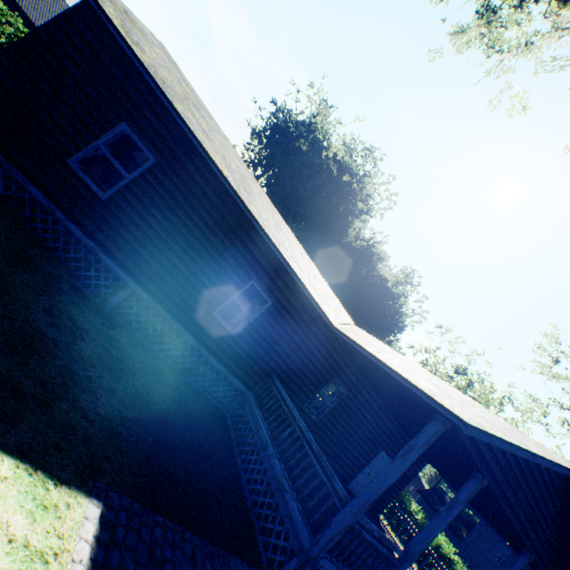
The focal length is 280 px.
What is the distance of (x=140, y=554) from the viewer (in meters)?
3.56

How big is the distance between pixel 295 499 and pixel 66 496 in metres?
4.33

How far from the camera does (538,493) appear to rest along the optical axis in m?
7.59

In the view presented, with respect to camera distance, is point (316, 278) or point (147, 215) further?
point (316, 278)

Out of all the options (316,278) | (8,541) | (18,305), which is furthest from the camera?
(316,278)

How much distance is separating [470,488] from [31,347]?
9.14m

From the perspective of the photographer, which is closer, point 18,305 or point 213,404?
point 18,305

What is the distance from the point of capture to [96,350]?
5918 mm

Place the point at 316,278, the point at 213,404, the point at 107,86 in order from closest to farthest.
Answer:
1. the point at 107,86
2. the point at 213,404
3. the point at 316,278

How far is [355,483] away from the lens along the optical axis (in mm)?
12523

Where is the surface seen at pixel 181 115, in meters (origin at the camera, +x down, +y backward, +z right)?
(-3.50, -5.89, -2.14)

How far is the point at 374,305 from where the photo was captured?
45.0 metres

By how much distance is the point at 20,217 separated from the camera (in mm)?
6461

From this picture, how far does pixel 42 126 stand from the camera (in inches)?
243

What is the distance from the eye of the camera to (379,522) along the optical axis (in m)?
12.9

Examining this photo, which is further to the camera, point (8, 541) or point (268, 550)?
point (268, 550)

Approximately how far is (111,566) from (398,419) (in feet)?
36.6

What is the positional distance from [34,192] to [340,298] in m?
38.7

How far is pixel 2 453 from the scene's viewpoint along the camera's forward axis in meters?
3.08

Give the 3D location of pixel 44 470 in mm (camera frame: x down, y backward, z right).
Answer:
(2163, -3320, -2807)

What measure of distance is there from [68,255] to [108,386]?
3658 mm

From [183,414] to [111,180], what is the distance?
44.9 ft

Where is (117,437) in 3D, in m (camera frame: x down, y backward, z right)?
(2.49, -4.65, -2.74)
